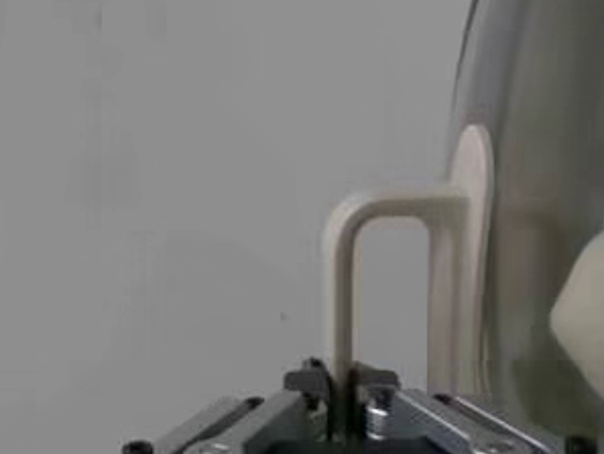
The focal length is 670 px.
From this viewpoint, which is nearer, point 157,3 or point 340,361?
point 340,361

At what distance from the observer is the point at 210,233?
1.661 ft

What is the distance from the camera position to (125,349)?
0.513 meters

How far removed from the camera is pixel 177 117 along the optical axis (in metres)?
0.499

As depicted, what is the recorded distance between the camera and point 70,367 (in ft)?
1.684

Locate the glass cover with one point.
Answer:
(541,147)

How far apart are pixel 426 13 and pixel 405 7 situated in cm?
1.6

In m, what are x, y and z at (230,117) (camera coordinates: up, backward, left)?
(0.082, -0.499, 0.053)

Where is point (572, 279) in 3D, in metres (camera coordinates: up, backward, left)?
(-0.022, -0.275, -0.112)

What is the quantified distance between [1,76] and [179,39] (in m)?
0.136

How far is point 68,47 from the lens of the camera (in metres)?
0.494

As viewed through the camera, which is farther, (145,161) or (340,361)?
(145,161)

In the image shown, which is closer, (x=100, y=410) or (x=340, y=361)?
(x=340, y=361)

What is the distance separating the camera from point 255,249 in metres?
0.507

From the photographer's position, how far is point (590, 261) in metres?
0.271

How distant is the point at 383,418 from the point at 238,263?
31.0cm

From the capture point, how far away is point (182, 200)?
504 mm

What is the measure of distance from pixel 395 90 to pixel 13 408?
0.379 m
